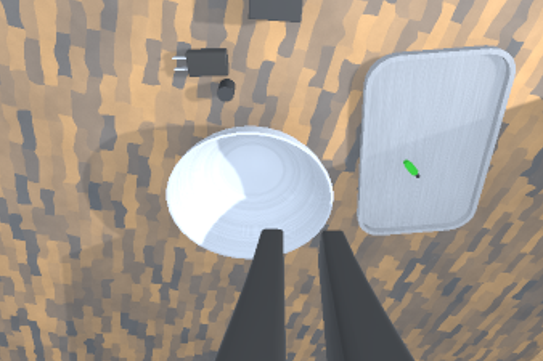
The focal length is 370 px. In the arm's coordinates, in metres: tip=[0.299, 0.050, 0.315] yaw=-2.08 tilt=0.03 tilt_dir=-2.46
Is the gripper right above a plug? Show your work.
Plug: at (204, 61)
Going straight down, the gripper lands at: (277, 14)
Offset right in the picture ≈ -0.078 m
Offset up in the picture ≈ -0.048 m
Picture right, in the arm's axes = (cos(yaw), sin(yaw)) = (cos(-2.08), sin(-2.08)) = (-0.487, -0.873)
Picture up, in the arm's axes = (-sin(yaw), cos(yaw)) = (0.873, -0.487)
Move = offset right × picture right + offset up × picture up = -0.078 × (-0.487, -0.873) + (-0.048) × (0.873, -0.487) = (-0.004, 0.091) m
Target = tip + move = (0.299, 0.050) + (-0.004, 0.091) = (0.295, 0.141) m
Length of the move = √((-0.004)² + 0.091²) = 0.091 m
Lined up (within 0.02 m)? 0.091 ≥ 0.02, so no
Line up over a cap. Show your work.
Cap: at (225, 90)
Going straight down, the gripper lands at: (277, 14)
Offset right in the picture ≈ -0.057 m
Offset up in the picture ≈ -0.079 m
Picture right, in the arm's axes = (cos(yaw), sin(yaw)) = (cos(-2.08), sin(-2.08)) = (-0.487, -0.873)
Picture up, in the arm's axes = (-sin(yaw), cos(yaw)) = (0.873, -0.487)
Move = offset right × picture right + offset up × picture up = -0.057 × (-0.487, -0.873) + (-0.079) × (0.873, -0.487) = (-0.041, 0.088) m
Target = tip + move = (0.299, 0.050) + (-0.041, 0.088) = (0.258, 0.138) m
Length of the move = √((-0.041)² + 0.088²) = 0.097 m
Lined up before the move (within 0.02 m)? 0.097 ≥ 0.02, so no
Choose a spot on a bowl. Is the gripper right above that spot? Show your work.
Bowl: at (249, 191)
Going straight down, the gripper lands at: (277, 14)
Offset right in the picture ≈ -0.033 m
Offset up in the picture ≈ -0.242 m
Picture right, in the arm's axes = (cos(yaw), sin(yaw)) = (cos(-2.08), sin(-2.08)) = (-0.487, -0.873)
Picture up, in the arm's axes = (-sin(yaw), cos(yaw)) = (0.873, -0.487)
Move = offset right × picture right + offset up × picture up = -0.033 × (-0.487, -0.873) + (-0.242) × (0.873, -0.487) = (-0.195, 0.147) m
Target = tip + move = (0.299, 0.050) + (-0.195, 0.147) = (0.104, 0.197) m
Length of the move = √((-0.195)² + 0.147²) = 0.244 m
Lined up (within 0.02 m)? 0.244 ≥ 0.02, so no
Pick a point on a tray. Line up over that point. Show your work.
Tray: at (431, 132)
Going straight down, the gripper lands at: (277, 14)
Offset right in the picture ≈ 0.203 m
Offset up in the picture ≈ -0.142 m
Picture right, in the arm's axes = (cos(yaw), sin(yaw)) = (cos(-2.08), sin(-2.08)) = (-0.487, -0.873)
Picture up, in the arm's axes = (-sin(yaw), cos(yaw)) = (0.873, -0.487)
Move = offset right × picture right + offset up × picture up = 0.203 × (-0.487, -0.873) + (-0.142) × (0.873, -0.487) = (-0.223, -0.108) m
Target = tip + move = (0.299, 0.050) + (-0.223, -0.108) = (0.076, -0.058) m
Length of the move = √((-0.223)² + (-0.108)²) = 0.248 m
Lined up before the move (within 0.02 m)? 0.248 ≥ 0.02, so no
